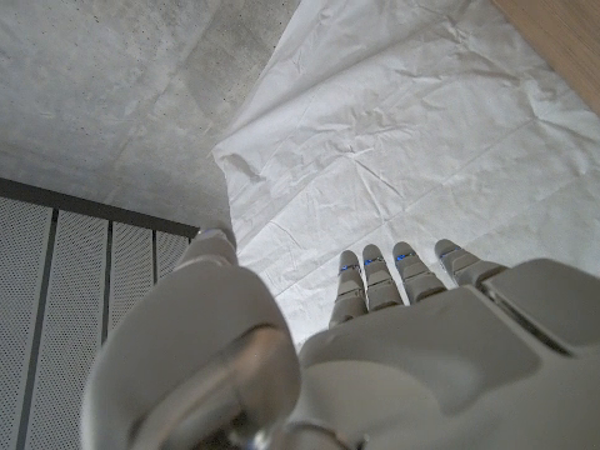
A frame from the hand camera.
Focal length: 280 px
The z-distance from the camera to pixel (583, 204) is 0.376 m.
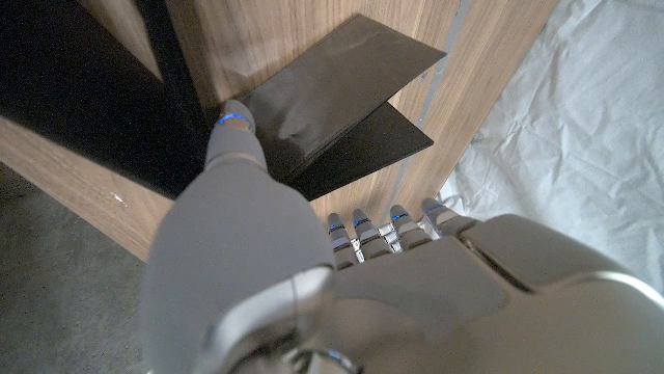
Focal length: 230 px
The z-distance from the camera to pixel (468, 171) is 0.686 m.
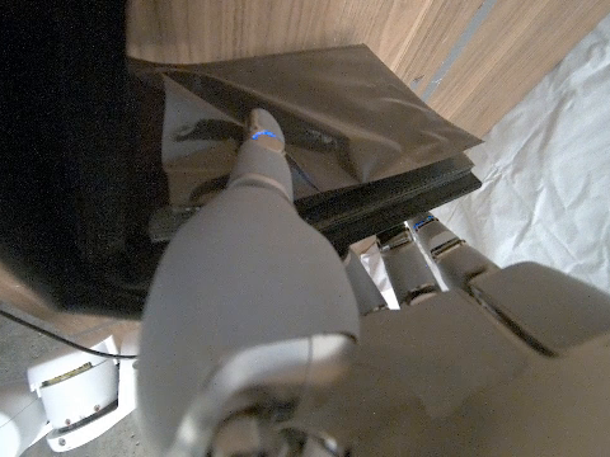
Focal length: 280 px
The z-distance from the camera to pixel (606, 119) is 0.384 m.
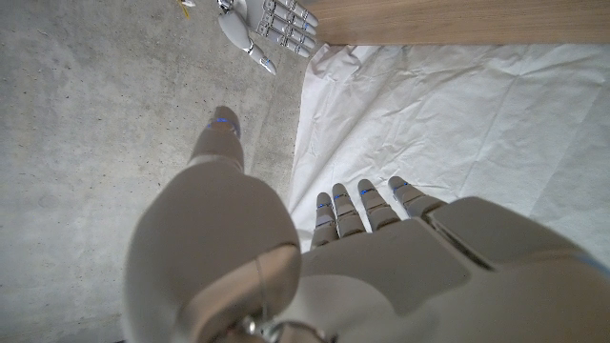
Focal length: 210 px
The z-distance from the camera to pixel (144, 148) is 0.799 m.
